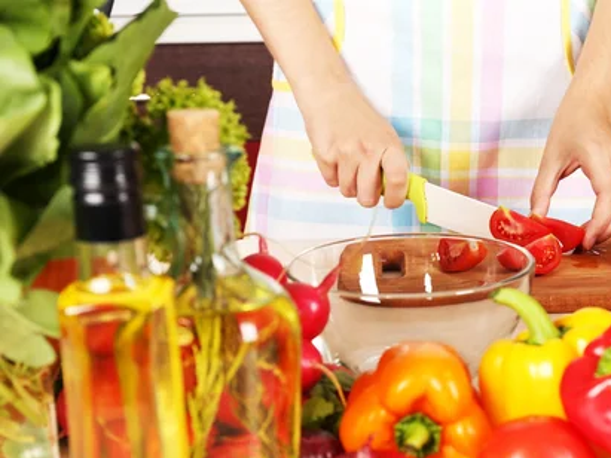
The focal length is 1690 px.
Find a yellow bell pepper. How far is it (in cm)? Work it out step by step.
Location: (525, 365)
Endpoints: (518, 418), (532, 298)
Span in pixels = √((532 - 518)² + (418 - 298)²) = 121 px
Real span ≈ 7.0 cm
Distance from the camera = focal length · real span / span in pixels = 1690 · 7.0 / 121 = 97.8 cm
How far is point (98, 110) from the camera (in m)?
0.869
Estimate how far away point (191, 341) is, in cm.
86.2
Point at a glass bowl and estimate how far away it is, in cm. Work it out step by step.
Location: (411, 296)
Endpoints: (289, 272), (527, 290)
Span in pixels = √((527 - 289)² + (290 - 272)²) = 239 px
Real span ≈ 15.4 cm
Distance from the camera = focal length · real span / span in pixels = 1690 · 15.4 / 239 = 108.9 cm
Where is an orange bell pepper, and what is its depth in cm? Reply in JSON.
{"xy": [419, 414], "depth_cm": 95.9}
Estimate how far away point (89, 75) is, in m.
0.864
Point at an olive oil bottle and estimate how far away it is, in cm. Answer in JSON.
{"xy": [234, 365], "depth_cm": 86.7}
